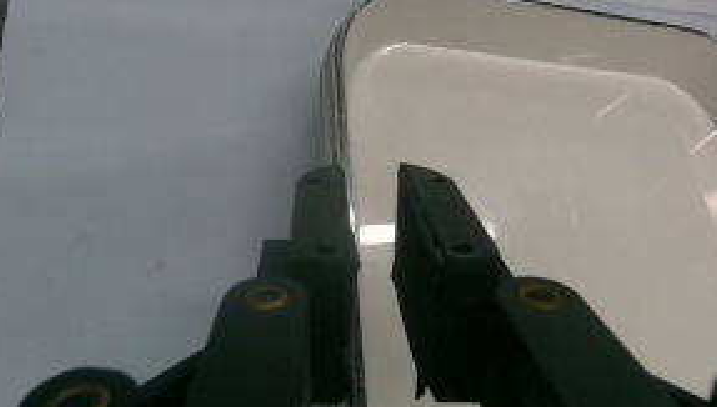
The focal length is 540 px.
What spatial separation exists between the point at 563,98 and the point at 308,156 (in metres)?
0.093

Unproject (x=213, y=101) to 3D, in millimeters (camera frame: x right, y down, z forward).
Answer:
(-42, -30, 153)

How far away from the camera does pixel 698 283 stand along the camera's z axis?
0.183 metres

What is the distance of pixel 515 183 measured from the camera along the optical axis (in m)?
0.174

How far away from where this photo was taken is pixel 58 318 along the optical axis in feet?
0.402

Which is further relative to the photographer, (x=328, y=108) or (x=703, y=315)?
(x=703, y=315)

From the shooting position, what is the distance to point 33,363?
0.387 feet

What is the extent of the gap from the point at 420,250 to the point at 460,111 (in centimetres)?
10.0

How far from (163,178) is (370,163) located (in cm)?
5.8

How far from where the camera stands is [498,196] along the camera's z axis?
0.559 feet

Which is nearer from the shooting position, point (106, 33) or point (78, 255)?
point (78, 255)

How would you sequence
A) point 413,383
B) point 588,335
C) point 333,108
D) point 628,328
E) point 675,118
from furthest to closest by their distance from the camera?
1. point 675,118
2. point 628,328
3. point 413,383
4. point 333,108
5. point 588,335

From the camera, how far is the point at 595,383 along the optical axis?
5.9 centimetres

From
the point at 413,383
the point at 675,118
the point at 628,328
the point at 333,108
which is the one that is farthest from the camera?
the point at 675,118

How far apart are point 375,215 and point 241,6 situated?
8.0 centimetres

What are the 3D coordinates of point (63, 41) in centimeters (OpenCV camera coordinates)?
(-8.3, -4.6, 14.4)

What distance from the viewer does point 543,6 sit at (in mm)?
166

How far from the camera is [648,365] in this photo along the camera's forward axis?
0.168 metres

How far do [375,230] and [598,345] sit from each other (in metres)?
0.085

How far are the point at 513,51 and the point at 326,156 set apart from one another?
9.3 cm

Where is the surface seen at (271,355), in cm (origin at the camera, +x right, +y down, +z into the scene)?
(-1.0, 1.7, 6.0)

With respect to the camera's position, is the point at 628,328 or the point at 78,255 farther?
the point at 628,328

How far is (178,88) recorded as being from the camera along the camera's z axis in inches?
5.94
